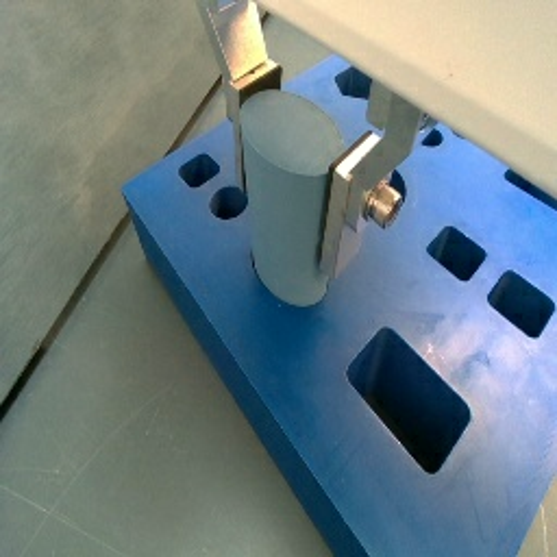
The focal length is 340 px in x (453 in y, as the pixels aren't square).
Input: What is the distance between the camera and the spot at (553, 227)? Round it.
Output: ~18cm.
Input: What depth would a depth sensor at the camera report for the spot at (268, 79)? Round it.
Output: ~13cm.
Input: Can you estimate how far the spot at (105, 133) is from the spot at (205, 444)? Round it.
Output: ~20cm.
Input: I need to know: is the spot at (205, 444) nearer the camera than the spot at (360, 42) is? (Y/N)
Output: N.
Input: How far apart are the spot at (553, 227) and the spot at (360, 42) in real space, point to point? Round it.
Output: ~16cm.
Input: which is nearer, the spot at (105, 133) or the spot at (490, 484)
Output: The spot at (490, 484).
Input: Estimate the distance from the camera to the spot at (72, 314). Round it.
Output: ~23cm.
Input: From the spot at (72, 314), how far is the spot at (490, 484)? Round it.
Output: ~24cm.
